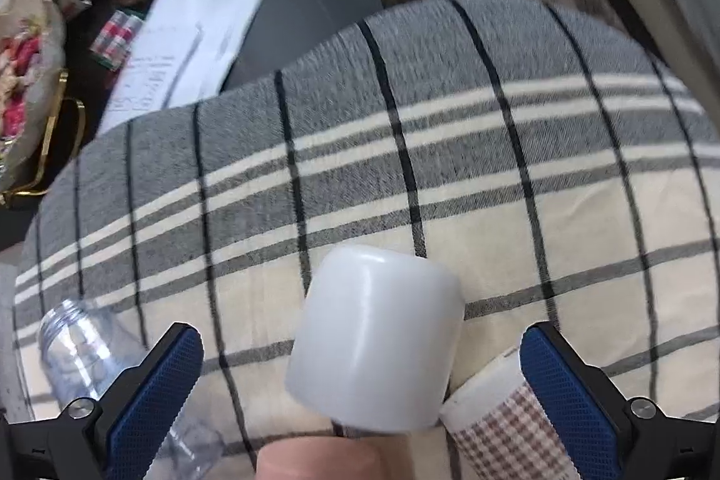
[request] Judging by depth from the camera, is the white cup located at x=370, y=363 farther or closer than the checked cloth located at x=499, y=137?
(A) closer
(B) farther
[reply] (A)
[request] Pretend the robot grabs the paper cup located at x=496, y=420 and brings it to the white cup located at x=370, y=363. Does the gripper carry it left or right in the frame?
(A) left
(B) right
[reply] (A)
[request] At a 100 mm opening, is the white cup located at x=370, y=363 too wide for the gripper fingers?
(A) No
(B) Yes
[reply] (A)
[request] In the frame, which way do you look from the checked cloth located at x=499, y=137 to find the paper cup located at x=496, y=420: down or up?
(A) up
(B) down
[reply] (B)
